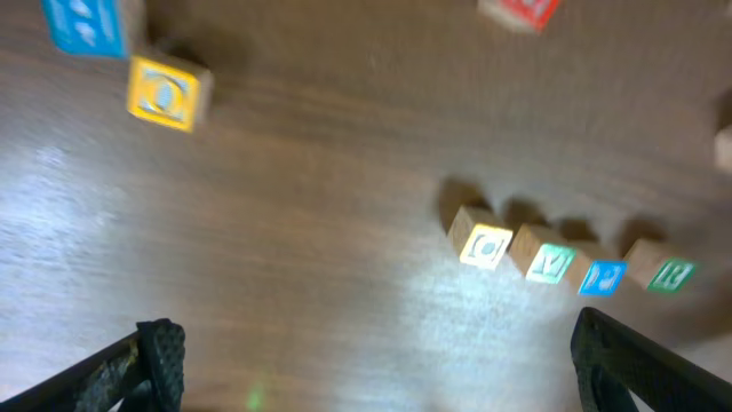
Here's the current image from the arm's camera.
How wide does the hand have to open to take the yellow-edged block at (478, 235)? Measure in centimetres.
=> About 4.1 cm, judging by the image.
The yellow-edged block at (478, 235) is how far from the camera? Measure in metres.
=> It's about 0.255 m away.
